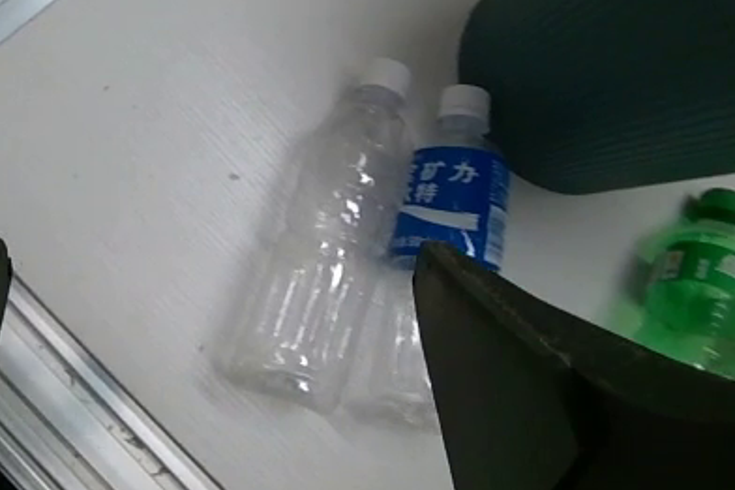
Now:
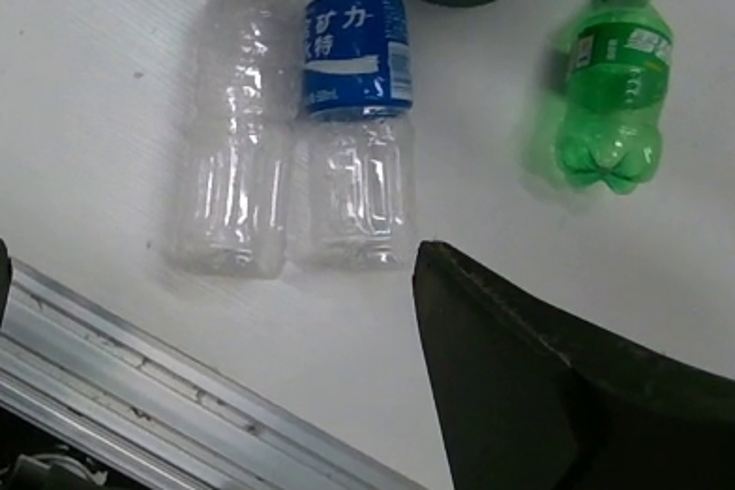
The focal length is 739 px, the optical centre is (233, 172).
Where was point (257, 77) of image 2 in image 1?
[355, 208]
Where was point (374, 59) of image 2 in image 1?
[474, 217]
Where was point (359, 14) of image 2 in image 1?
[468, 170]
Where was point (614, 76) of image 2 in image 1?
[700, 296]
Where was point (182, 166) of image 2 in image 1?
[253, 277]
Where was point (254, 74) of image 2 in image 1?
[351, 204]
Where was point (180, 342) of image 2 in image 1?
[206, 460]
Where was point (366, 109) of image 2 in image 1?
hidden
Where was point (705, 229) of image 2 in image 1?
out of view
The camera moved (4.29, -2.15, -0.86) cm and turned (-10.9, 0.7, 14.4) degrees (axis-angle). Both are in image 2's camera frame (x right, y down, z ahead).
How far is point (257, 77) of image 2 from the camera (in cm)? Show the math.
Match in image 1: (355, 208)
Lens distortion: small
Corrected for the turn = (355, 208) rotated by (10.9, -0.7, -14.4) degrees = (335, 37)
Shift in x = 335 - 257 = 78 px
Pixels from centre = 335 - 233 = 102 px
Depth = (focal length * move right - pixels from centre * move ahead) / shift = (739 * 4.29 - 102 * (-0.86)) / 78 = (3170.31 - (-87.72)) / 78 = 3258.03 / 78 = 41.8 cm
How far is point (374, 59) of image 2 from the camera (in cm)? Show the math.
Match in image 1: (474, 217)
Lens distortion: small
Corrected for the turn = (474, 217) rotated by (10.9, -0.7, -14.4) degrees = (453, 16)
Shift in x = 453 - 374 = 79 px
Pixels from centre = 453 - 233 = 220 px
Depth = (focal length * move right - pixels from centre * move ahead) / shift = (739 * 4.29 - 220 * (-0.86)) / 79 = (3170.31 - (-189.2)) / 79 = 3359.51 / 79 = 42.5 cm
